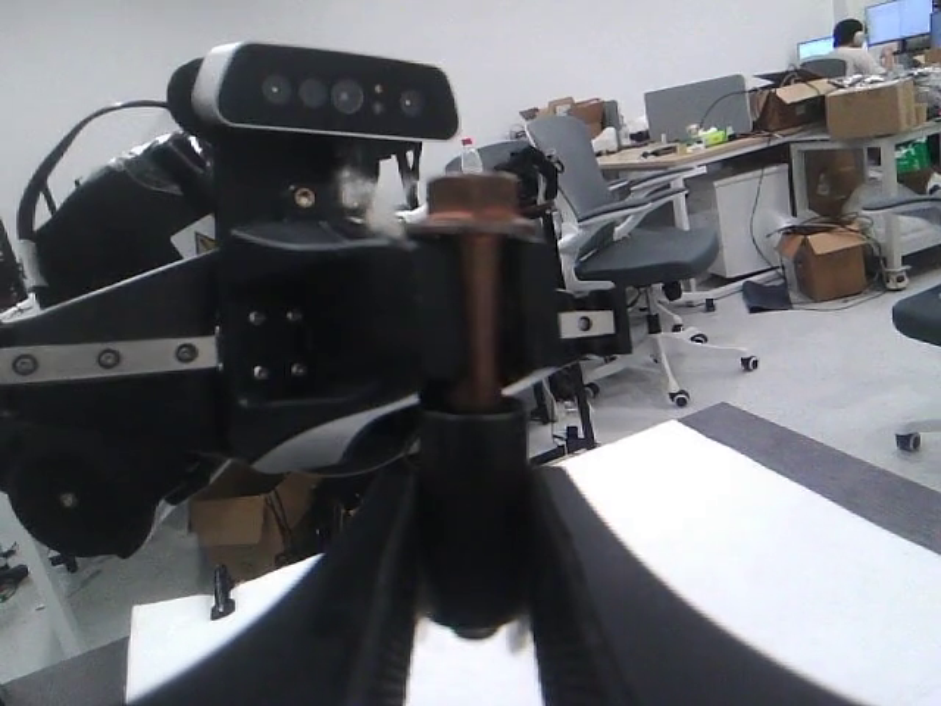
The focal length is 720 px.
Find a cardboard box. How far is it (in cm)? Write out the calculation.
Position in the image: (877, 109)
Edge pixels: (868, 85), (874, 136)
Size in pixels = √((874 − 868)² + (136 − 85)²) = 51 px
True size ≈ 20.7 cm
Distance from the camera = focal length × true size / size in pixels = 720 × 20.7 / 51 = 292.2 cm
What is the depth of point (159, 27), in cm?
366.2
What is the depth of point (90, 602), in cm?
218.3
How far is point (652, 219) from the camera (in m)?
3.416
